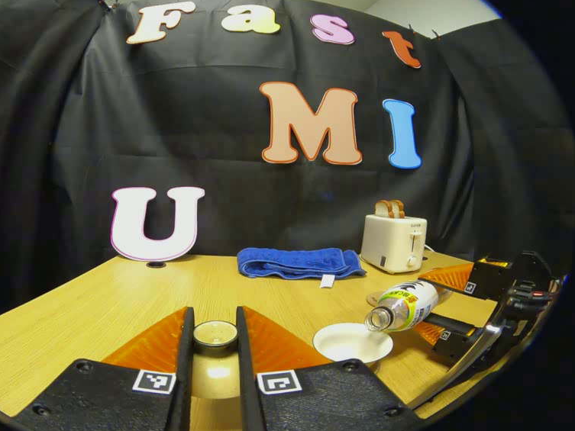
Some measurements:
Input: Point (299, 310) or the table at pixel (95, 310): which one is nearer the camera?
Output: the table at pixel (95, 310)
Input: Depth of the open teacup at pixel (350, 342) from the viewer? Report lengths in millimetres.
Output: about 236 mm
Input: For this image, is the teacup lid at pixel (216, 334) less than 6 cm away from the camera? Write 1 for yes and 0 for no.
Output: 0
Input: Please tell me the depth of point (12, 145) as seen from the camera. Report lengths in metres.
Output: about 0.298 m
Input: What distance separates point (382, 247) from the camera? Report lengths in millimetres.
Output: about 713 mm
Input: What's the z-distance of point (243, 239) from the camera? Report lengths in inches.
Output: about 33.4 in
